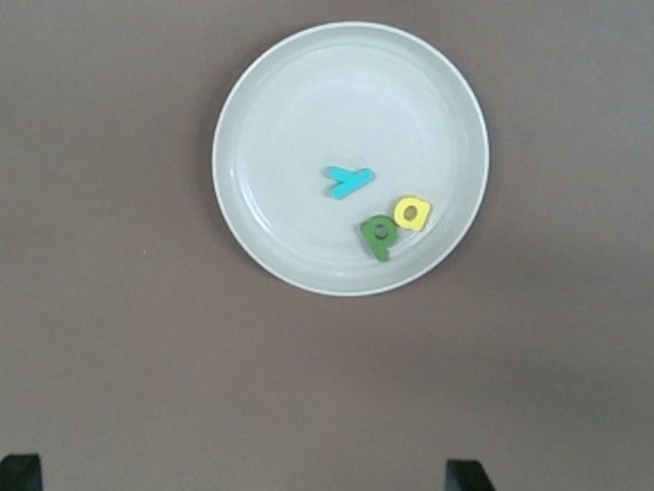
The image puts the beige plate located at (291, 124) at a depth of 50.0cm.
The image puts the point at (241, 392) at a depth of 56.6cm.
The image puts the point at (428, 114) at a depth of 49.9cm.
The image puts the point at (36, 403) at a depth of 56.6cm.
